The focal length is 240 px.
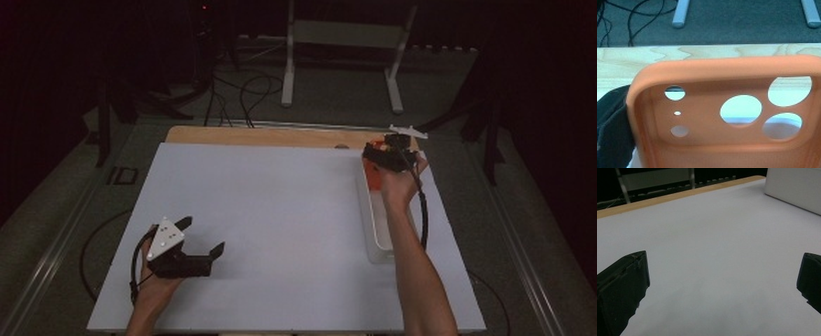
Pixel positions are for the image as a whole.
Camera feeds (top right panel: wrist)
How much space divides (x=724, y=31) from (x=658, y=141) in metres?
1.261

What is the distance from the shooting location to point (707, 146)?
0.097 metres

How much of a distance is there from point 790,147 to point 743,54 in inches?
9.28

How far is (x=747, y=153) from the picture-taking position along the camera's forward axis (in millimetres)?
97

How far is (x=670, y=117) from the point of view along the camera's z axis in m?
0.090

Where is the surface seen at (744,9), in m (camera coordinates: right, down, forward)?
(0.209, -0.440, 1.425)

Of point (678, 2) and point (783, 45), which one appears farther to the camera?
point (678, 2)

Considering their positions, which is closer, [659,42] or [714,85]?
[714,85]

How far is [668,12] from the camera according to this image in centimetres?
145.6

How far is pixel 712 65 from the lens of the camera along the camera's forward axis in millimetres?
74

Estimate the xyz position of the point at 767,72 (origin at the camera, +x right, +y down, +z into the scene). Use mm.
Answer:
(18, -3, 73)

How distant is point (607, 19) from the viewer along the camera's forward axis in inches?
57.06

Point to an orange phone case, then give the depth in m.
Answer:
[738,148], 0.096 m

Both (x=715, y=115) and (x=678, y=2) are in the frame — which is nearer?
(x=715, y=115)

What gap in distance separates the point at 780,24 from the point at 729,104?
118.2cm

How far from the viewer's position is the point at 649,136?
0.092 m

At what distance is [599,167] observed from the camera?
0.214ft

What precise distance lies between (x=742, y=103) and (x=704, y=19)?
1.210 metres
